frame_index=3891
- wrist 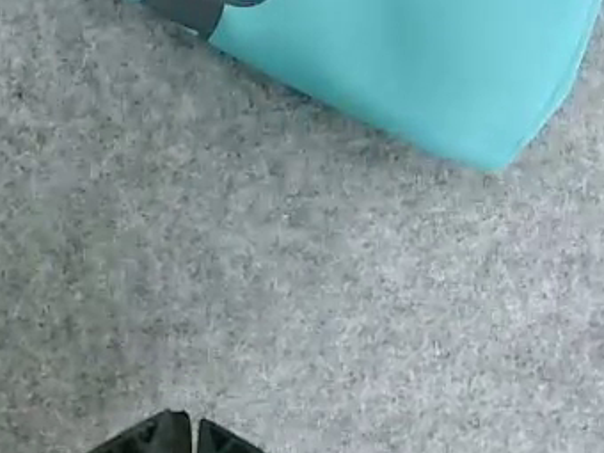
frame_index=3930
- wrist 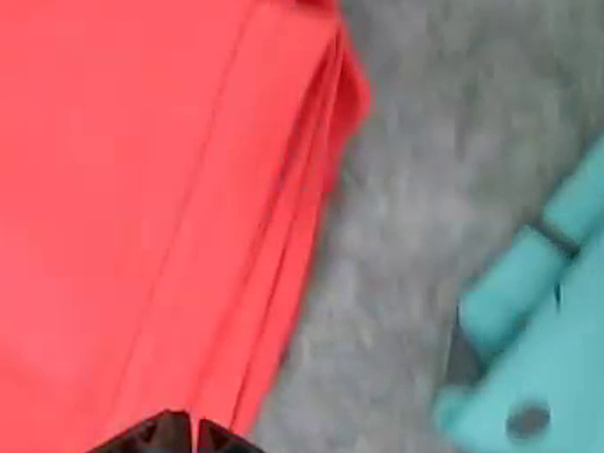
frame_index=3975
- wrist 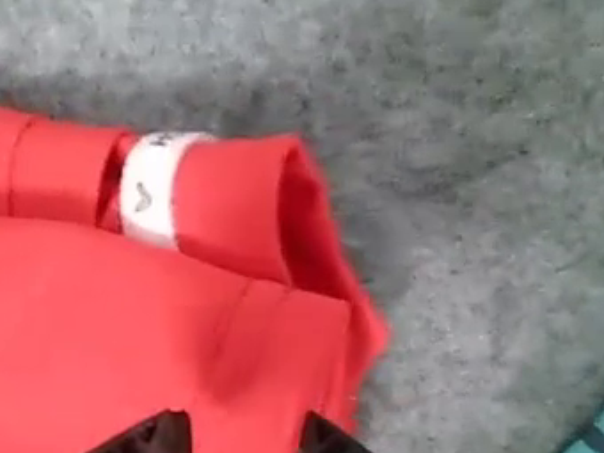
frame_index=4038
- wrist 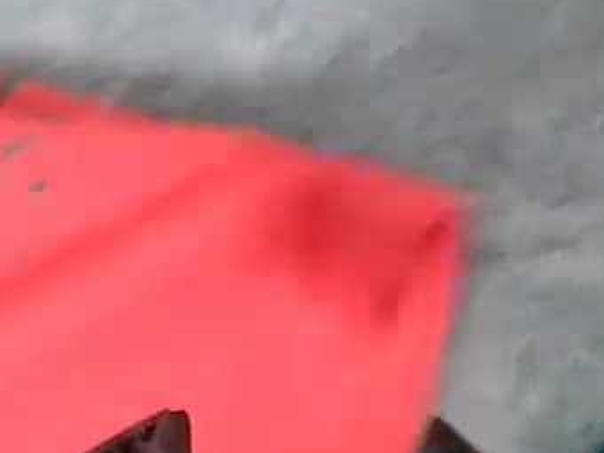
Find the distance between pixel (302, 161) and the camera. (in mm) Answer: approx. 185 millimeters
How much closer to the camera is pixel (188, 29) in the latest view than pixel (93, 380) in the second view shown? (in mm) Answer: 28 millimeters
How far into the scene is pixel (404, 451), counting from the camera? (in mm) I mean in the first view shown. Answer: approx. 268 millimeters
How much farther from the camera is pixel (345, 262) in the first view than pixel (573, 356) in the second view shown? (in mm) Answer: 61 millimeters
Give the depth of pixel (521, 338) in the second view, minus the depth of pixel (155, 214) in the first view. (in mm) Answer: -38 millimeters
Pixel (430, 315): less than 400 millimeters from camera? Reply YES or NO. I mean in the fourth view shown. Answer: YES
